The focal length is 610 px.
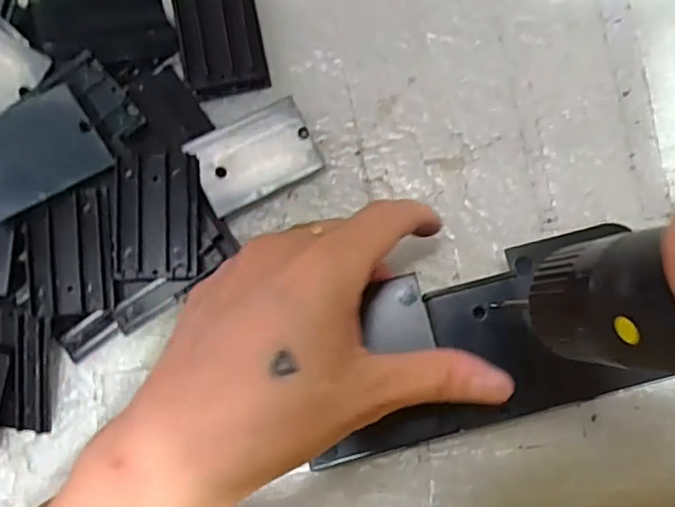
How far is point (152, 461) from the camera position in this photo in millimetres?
173

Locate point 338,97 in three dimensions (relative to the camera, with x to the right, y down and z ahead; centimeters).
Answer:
(0.2, -7.3, 30.5)

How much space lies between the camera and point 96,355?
0.936ft

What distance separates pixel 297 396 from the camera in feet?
0.614

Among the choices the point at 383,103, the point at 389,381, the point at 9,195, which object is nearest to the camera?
the point at 389,381

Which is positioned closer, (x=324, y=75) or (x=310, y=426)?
(x=310, y=426)

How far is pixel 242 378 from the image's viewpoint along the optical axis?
183mm

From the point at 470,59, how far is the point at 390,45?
3.9cm

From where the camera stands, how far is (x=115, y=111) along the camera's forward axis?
0.293 metres

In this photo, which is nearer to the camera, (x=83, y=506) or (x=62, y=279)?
(x=83, y=506)

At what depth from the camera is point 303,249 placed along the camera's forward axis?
0.205 m

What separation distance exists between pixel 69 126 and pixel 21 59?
0.117ft

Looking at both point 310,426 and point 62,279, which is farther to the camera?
point 62,279

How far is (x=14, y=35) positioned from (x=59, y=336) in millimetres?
133

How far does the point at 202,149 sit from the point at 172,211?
3.3 cm

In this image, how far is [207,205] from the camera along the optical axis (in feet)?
0.942

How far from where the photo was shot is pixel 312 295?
0.195 metres

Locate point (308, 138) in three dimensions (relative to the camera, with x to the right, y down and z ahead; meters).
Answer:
(-0.012, -0.051, 0.292)

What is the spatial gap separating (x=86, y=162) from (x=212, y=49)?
0.078 m

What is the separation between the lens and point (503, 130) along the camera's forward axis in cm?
29.5

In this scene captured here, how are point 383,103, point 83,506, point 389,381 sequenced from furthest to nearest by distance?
point 383,103, point 389,381, point 83,506

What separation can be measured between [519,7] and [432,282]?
0.144 m

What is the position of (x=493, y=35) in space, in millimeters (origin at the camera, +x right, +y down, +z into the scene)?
(77, -105, 308)
